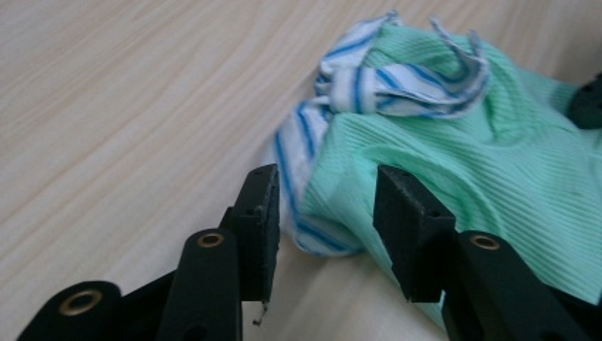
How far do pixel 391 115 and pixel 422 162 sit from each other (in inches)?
1.14

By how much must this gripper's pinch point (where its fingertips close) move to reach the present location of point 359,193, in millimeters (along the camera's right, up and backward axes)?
(13, -1, -3)

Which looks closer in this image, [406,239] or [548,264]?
[406,239]

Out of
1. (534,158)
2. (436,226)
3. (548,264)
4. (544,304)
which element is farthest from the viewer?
(534,158)

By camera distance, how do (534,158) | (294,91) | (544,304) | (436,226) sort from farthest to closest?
(294,91), (534,158), (436,226), (544,304)

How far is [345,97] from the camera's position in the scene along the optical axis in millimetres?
141

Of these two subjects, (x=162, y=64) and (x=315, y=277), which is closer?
(x=315, y=277)

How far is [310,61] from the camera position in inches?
7.15

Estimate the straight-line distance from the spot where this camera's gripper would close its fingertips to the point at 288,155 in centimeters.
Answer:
2.9

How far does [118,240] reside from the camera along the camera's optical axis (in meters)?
0.137

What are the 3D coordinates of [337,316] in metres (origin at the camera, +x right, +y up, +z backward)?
(0.015, -0.060, -0.127)

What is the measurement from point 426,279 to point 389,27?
5.48 inches

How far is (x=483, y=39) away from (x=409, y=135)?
0.370 feet

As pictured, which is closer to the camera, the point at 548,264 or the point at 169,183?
the point at 548,264

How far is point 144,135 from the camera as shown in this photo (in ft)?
0.522

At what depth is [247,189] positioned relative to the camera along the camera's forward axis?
0.285 feet

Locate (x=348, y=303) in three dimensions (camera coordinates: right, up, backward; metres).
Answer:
(0.020, -0.056, -0.129)

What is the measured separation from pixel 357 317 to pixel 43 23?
0.246 m

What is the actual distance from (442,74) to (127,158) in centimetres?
16.0

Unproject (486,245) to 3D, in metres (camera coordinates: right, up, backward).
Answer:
(0.042, -0.017, -0.069)

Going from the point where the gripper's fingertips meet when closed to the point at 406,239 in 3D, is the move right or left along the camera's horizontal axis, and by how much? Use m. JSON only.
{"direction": "right", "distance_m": 0.018}

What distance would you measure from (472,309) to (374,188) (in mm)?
64

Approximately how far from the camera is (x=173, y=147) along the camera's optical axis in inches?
6.17

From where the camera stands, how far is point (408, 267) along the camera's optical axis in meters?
0.078

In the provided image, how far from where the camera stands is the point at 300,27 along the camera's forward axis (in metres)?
0.193

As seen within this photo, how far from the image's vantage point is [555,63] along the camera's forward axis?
186mm

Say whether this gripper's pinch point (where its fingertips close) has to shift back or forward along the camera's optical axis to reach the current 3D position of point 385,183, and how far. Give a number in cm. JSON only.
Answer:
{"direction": "back", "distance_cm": 1.9}
